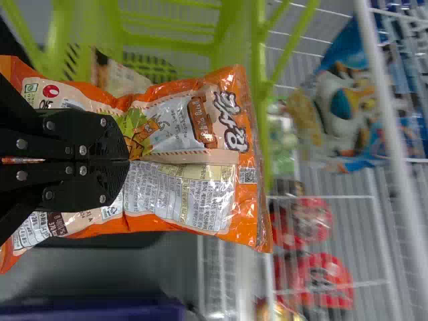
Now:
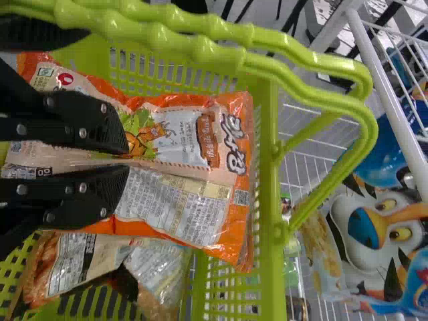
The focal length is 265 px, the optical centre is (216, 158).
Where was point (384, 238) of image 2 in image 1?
[356, 109]
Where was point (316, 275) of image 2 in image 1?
[305, 149]
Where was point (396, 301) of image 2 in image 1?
[361, 156]
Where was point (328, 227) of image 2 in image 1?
[315, 109]
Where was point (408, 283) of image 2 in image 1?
[370, 139]
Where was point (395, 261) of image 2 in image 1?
[361, 126]
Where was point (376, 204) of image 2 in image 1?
[352, 83]
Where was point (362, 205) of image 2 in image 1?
[341, 86]
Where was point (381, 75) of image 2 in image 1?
out of view
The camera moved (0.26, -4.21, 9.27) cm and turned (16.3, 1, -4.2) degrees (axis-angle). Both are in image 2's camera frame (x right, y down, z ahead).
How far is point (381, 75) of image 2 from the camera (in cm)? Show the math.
In image 1: out of view, so can't triangulate
Depth by eye ≈ 23.9 cm
